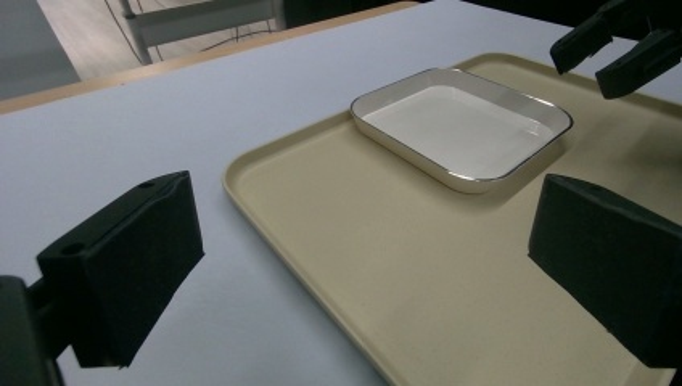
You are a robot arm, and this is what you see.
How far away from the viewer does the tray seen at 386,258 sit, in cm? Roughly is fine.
about 21 centimetres
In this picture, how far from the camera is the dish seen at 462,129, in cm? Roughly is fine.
about 32 centimetres
